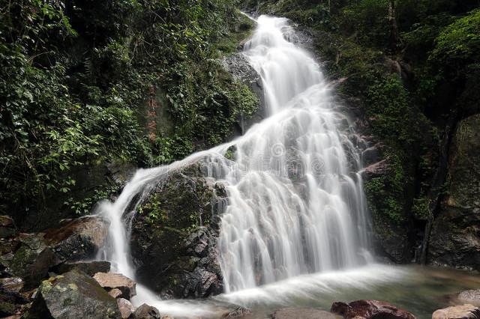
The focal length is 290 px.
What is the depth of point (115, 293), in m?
4.742
